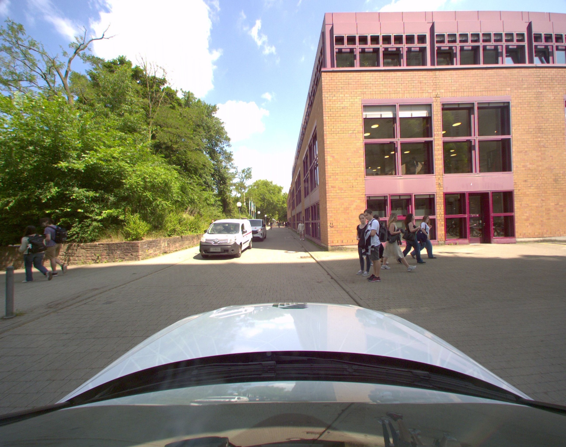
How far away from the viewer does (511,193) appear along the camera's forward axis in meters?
11.2

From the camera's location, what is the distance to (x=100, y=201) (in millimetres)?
9959

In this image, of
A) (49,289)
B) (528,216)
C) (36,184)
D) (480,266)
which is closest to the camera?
(49,289)

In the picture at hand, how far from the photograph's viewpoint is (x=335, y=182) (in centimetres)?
1080

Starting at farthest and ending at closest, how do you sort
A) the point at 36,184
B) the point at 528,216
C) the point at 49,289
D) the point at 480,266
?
the point at 528,216 → the point at 36,184 → the point at 480,266 → the point at 49,289

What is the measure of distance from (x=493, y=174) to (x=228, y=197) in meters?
37.6

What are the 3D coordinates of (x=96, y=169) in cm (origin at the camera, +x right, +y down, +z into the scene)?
(-841, -232, 937)

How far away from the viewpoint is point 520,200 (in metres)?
11.1

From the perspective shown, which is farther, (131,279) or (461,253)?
(461,253)

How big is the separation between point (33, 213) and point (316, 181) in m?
13.9

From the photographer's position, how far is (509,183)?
11073mm

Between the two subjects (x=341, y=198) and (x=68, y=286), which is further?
(x=341, y=198)

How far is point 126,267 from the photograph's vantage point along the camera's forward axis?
7835 mm

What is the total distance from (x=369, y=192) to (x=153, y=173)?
1046cm

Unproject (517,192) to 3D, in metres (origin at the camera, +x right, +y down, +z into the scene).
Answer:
(12.07, -1.53, 11.10)

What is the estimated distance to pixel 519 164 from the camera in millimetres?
11139

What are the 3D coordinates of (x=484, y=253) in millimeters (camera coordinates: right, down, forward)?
(7696, 1202, 8262)

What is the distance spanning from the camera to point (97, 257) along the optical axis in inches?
352

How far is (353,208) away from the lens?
35.6 feet

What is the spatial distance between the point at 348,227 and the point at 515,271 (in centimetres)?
607

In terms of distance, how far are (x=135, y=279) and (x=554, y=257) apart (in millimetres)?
13346

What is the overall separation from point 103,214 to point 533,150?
22.0 m

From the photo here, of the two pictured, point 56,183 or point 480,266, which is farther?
point 56,183
